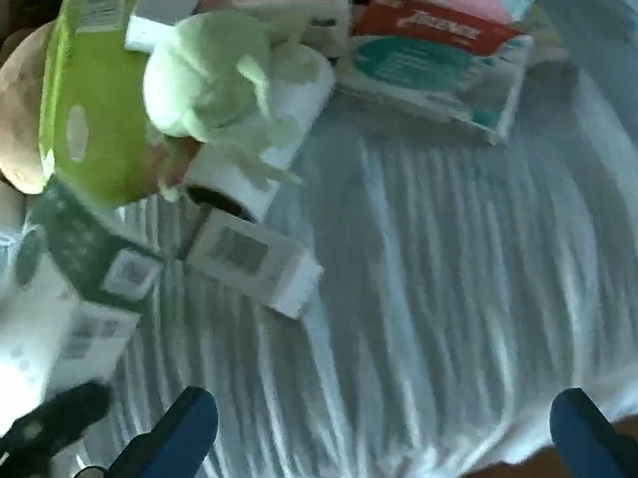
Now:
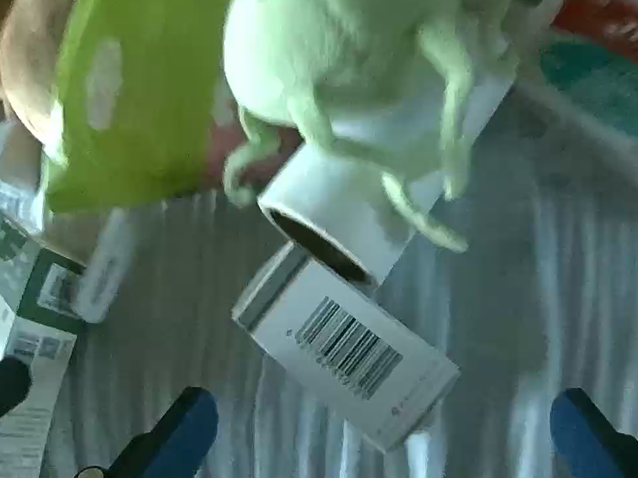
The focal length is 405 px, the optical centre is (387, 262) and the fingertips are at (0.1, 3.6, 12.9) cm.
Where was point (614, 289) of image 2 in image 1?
[434, 194]
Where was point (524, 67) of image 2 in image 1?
[342, 67]
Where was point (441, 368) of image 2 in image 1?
[311, 265]
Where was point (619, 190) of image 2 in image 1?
[428, 129]
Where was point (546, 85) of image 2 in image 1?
[359, 74]
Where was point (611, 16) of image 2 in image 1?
[402, 12]
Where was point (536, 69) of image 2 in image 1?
[350, 66]
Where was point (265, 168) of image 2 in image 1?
[182, 168]
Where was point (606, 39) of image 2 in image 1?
[398, 30]
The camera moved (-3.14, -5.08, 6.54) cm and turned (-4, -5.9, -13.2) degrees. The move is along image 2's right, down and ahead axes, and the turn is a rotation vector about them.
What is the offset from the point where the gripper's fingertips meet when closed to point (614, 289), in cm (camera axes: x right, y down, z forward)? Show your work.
In image 1: (434, 194)
Lens distortion: too large to triangulate
Depth by eye ≈ 12.7 cm
Right of the camera ≈ 8.0 cm
Down from the camera ≈ 0.9 cm
Offset = (right, down, depth) − fingertips = (8.0, 0.9, 12.7) − (0.1, 3.6, 12.9) = (7.9, -2.7, -0.2) cm
Between the fingers? no
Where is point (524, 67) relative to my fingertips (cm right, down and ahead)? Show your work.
In image 1: (342, 67)
Lens distortion: too large to triangulate
Depth by eye ≈ 14.5 cm
Right of the camera ≈ 5.6 cm
Down from the camera ≈ -8.0 cm
Offset = (right, down, depth) − fingertips = (5.6, -8.0, 14.5) − (0.1, 3.6, 12.9) = (5.5, -11.6, 1.6) cm
Between the fingers? no
